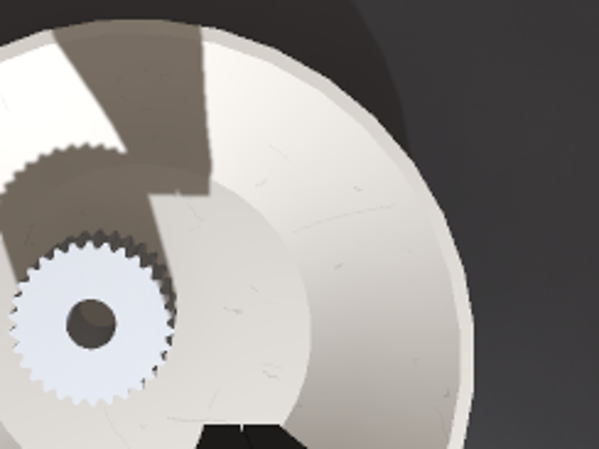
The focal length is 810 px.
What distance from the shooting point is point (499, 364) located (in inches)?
8.12

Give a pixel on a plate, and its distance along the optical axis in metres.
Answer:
(244, 244), 0.191 metres

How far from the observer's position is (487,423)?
8.19 inches

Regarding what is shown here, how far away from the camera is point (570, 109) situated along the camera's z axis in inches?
7.87

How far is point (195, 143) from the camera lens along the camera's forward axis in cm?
18.3

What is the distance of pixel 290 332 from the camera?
0.641ft

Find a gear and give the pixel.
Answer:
(79, 342)
